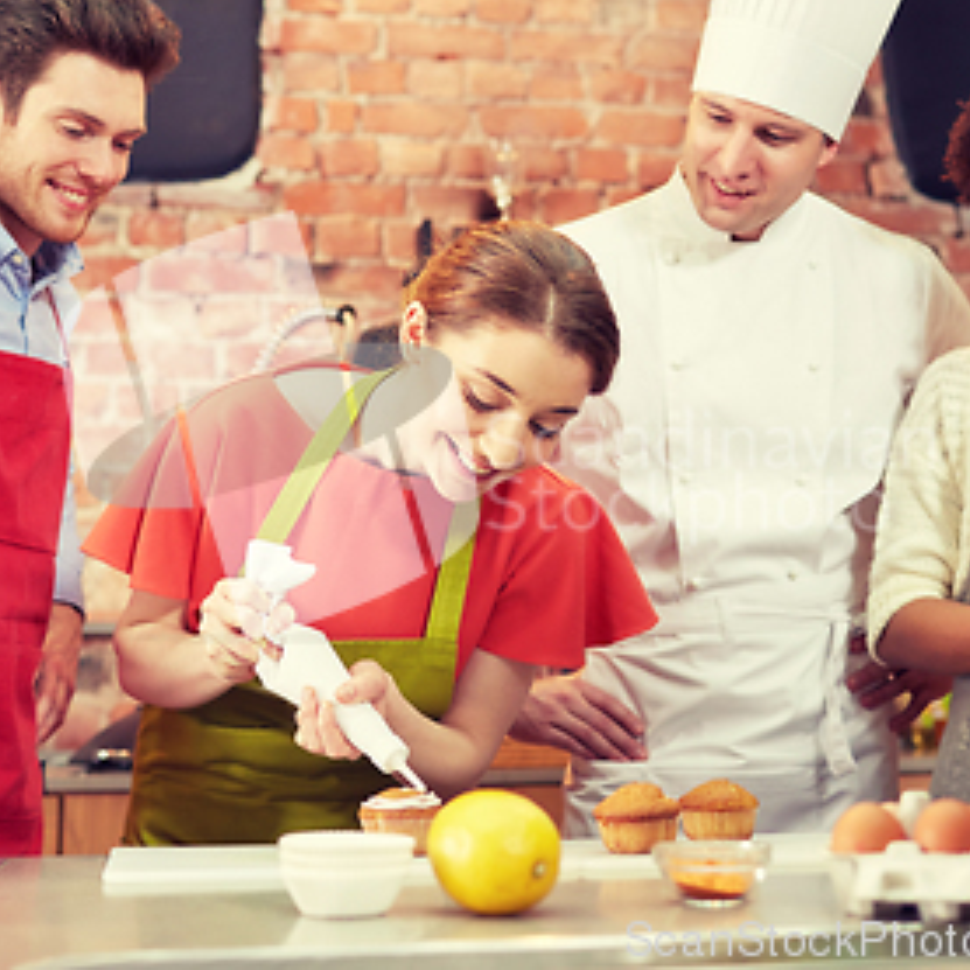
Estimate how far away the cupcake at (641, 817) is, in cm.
114.6
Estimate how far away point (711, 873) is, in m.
0.936
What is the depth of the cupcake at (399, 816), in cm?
115.3
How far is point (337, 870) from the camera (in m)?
0.897
